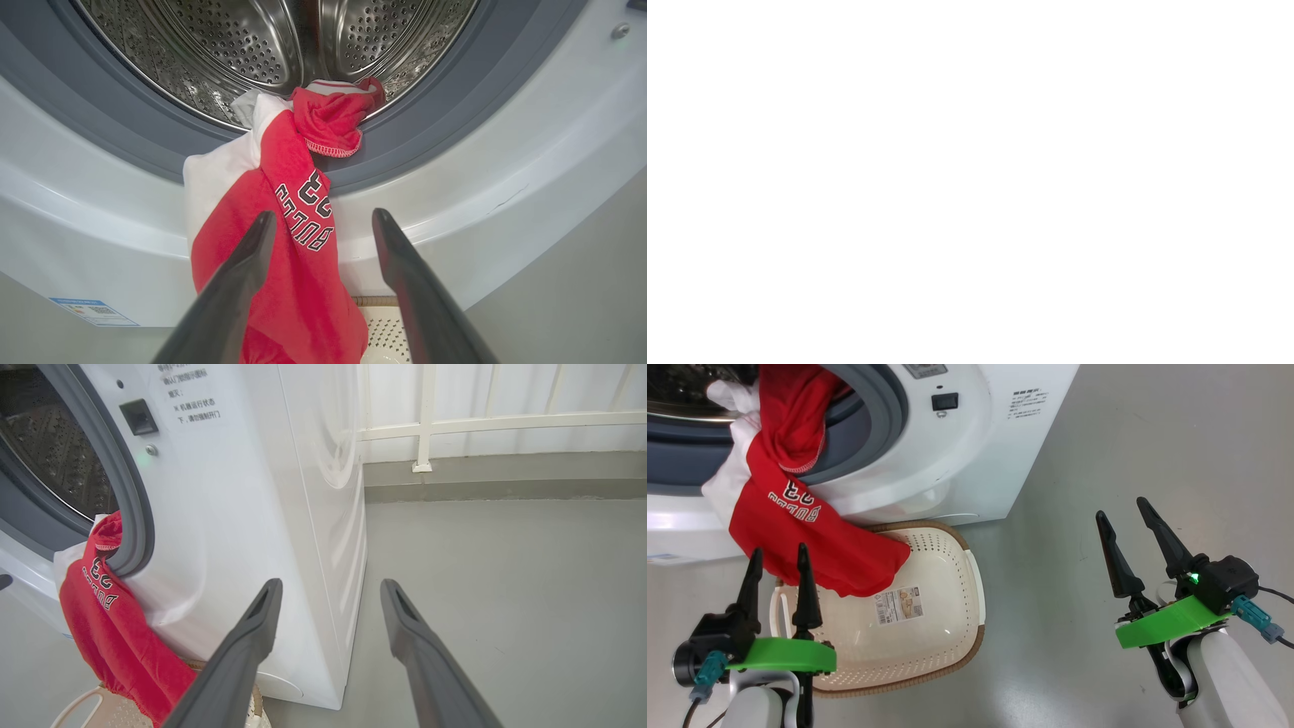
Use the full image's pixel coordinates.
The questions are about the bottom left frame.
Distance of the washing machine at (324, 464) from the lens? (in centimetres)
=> 27.2 cm
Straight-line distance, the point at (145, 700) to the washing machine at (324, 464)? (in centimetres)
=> 42.2 cm
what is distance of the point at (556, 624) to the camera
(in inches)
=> 19.9 in
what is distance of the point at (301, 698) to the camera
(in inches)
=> 16.4 in
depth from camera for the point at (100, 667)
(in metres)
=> 0.368 m
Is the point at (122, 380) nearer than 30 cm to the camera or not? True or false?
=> true
